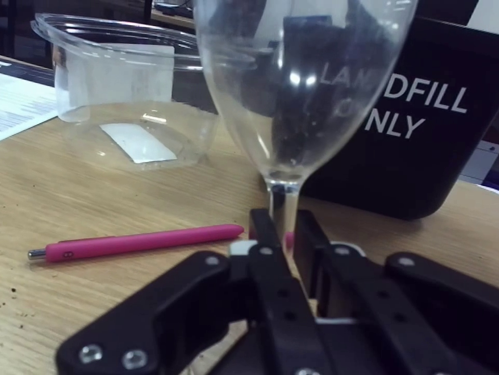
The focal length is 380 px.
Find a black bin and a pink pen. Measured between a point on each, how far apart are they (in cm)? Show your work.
Black bin: at (390, 176), depth ~ 34.2 cm
Pink pen: at (87, 248), depth ~ 23.6 cm
Offset in the image plane ~ 24.0 cm
Depth offset = 34.2 - 23.6 = 10.6 cm
Straight-line distance = sqrt(offset in the image plane**2 + depth offset**2) = sqrt(24.0**2 + 10.6**2) = 26.2 cm
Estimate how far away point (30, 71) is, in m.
0.59
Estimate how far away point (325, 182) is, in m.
0.36
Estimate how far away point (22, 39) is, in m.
1.55
